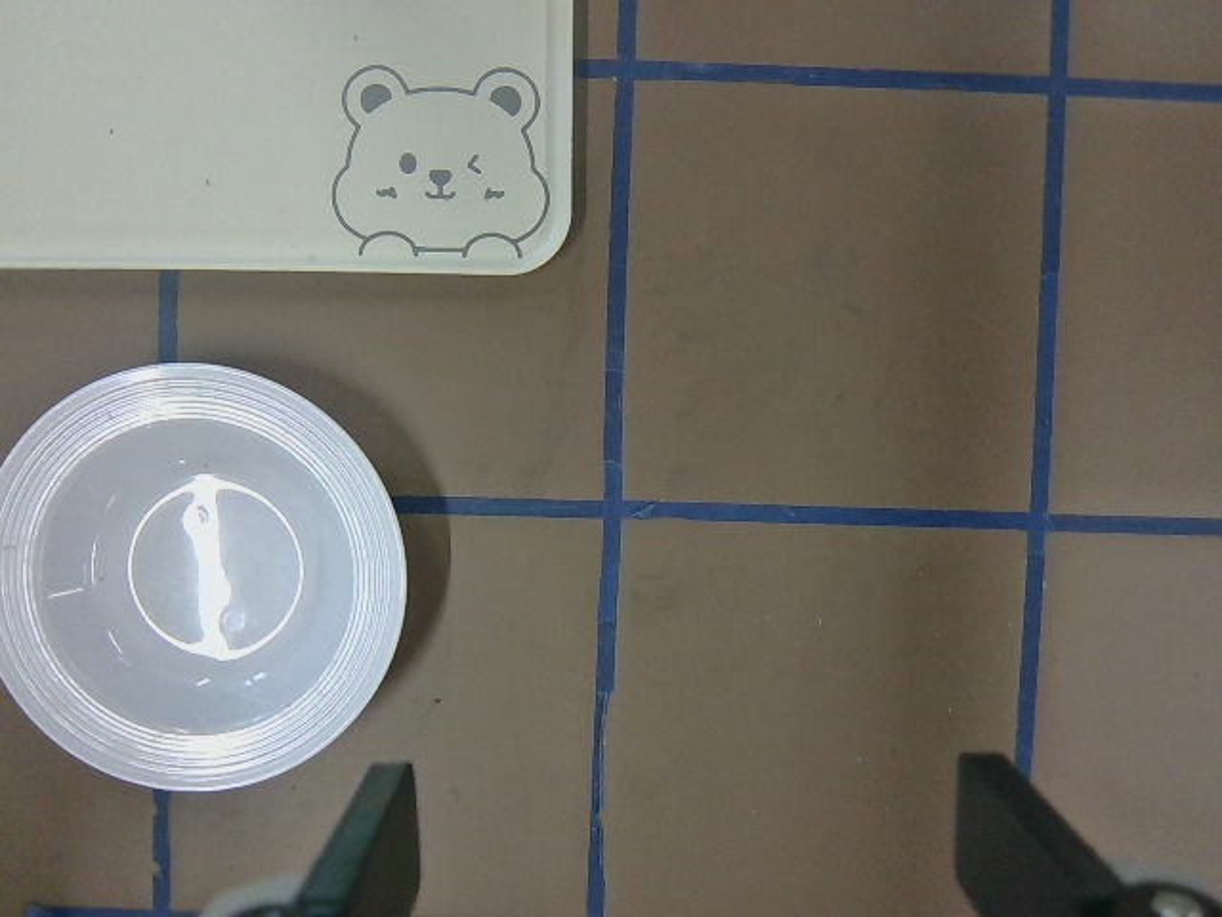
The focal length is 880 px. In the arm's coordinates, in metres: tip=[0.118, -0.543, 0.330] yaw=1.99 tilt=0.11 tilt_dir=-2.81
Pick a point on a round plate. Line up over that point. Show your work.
Round plate: at (205, 568)
Spot straight below the gripper: (634, 569)
Gap right in the image ≈ -0.235 m
Gap up in the image ≈ 0.007 m
Image right, in the arm's axes = (cos(yaw), sin(yaw)) = (cos(1.99), sin(1.99)) = (-0.407, 0.913)
Image up, in the arm's axes = (-sin(yaw), cos(yaw)) = (-0.913, -0.407)
Move = gap right × image right + gap up × image up = -0.235 × (-0.407, 0.913) + 0.007 × (-0.913, -0.407) = (0.089, -0.217) m
New position = tip + move = (0.118, -0.543) + (0.089, -0.217) = (0.207, -0.760) m
Distance to move = √(0.089² + (-0.217)²) = 0.235 m
Lined up before the move (within 0.02 m)? 0.235 ≥ 0.02, so no
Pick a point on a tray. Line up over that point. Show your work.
Tray: at (270, 134)
Spot straight below the gripper: (634, 569)
Gap right in the image ≈ -0.192 m
Gap up in the image ≈ 0.240 m
Image right, in the arm's axes = (cos(yaw), sin(yaw)) = (cos(1.99), sin(1.99)) = (-0.407, 0.913)
Image up, in the arm's axes = (-sin(yaw), cos(yaw)) = (-0.913, -0.407)
Move = gap right × image right + gap up × image up = -0.192 × (-0.407, 0.913) + 0.240 × (-0.913, -0.407) = (-0.141, -0.273) m
New position = tip + move = (0.118, -0.543) + (-0.141, -0.273) = (-0.023, -0.816) m
Distance to move = √((-0.141)² + (-0.273)²) = 0.307 m
Lined up before the move (within 0.02 m)? 0.307 ≥ 0.02, so no
